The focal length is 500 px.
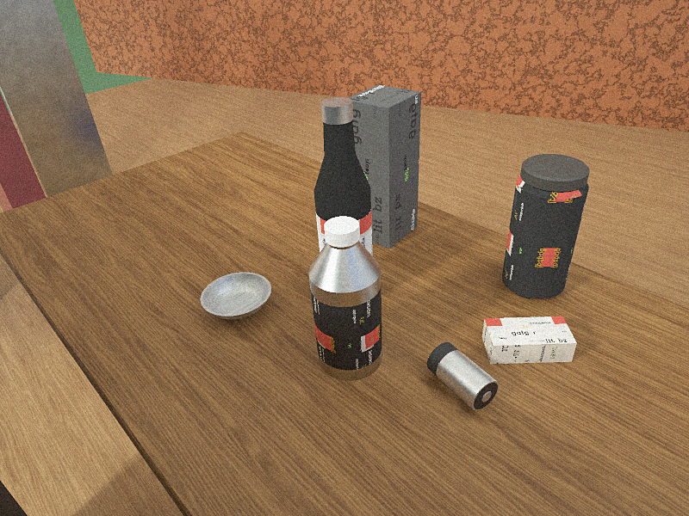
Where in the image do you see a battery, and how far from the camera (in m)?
(462, 376), 0.451 m

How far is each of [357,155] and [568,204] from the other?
10.17 inches

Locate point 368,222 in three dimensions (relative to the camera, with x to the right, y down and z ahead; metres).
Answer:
(0.025, -0.038, 0.535)

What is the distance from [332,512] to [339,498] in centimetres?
1.2

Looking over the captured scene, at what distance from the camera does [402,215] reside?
67.8 cm

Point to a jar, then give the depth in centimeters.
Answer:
(544, 224), 51.7 centimeters

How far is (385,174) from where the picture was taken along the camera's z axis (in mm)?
621

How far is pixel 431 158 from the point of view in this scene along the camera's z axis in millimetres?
2835

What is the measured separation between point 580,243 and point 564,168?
1.72m

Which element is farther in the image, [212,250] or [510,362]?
[212,250]

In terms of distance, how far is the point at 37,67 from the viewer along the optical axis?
235.5 centimetres

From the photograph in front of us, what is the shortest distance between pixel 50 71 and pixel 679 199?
9.869ft

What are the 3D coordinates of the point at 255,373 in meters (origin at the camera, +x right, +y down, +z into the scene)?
(-0.090, 0.117, 0.508)

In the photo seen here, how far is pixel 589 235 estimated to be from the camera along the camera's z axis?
6.902ft

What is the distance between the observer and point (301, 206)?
79.4cm

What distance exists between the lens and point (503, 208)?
7.635 ft

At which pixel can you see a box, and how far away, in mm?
[389,157], 606 mm

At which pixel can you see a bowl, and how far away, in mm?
(236,295), 609 mm

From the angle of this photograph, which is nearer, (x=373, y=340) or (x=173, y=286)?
(x=373, y=340)

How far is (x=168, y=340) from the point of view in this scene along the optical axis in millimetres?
556

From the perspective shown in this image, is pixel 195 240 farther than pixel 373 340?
Yes
